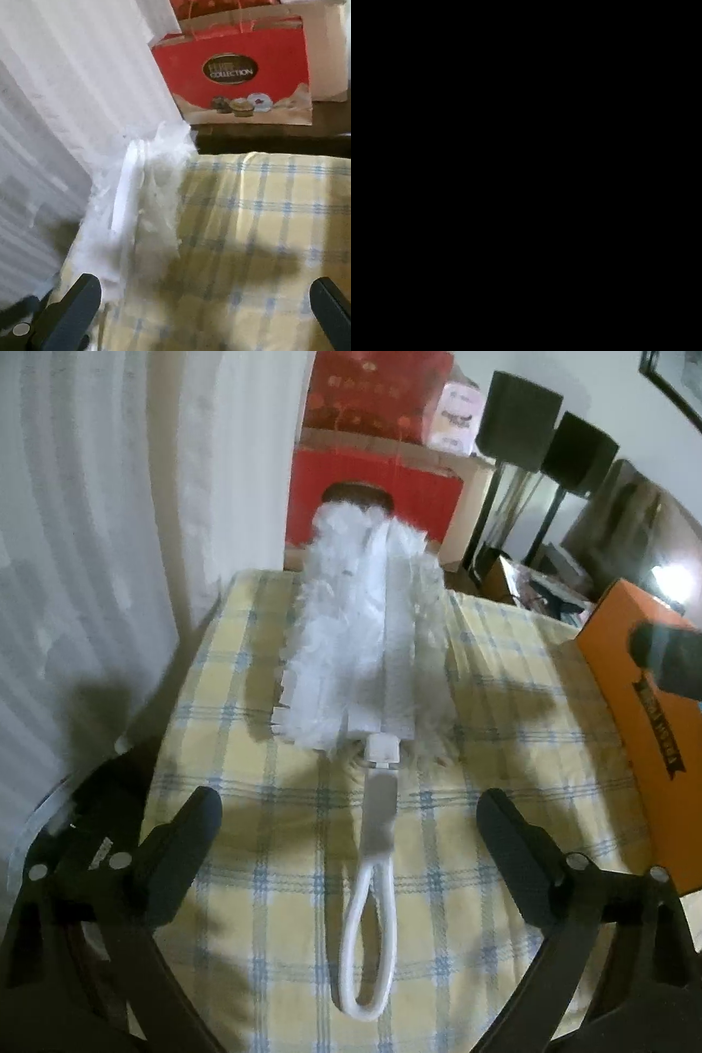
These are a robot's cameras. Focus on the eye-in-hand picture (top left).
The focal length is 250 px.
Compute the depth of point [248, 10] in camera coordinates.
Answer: 43.2 cm.
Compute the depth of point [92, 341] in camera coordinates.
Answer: 21.1 cm.
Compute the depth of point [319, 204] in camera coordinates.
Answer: 21.0 cm.
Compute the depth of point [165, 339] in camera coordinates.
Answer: 18.7 cm.
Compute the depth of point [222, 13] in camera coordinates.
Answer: 45.7 cm.
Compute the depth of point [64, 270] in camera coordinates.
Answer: 29.1 cm.
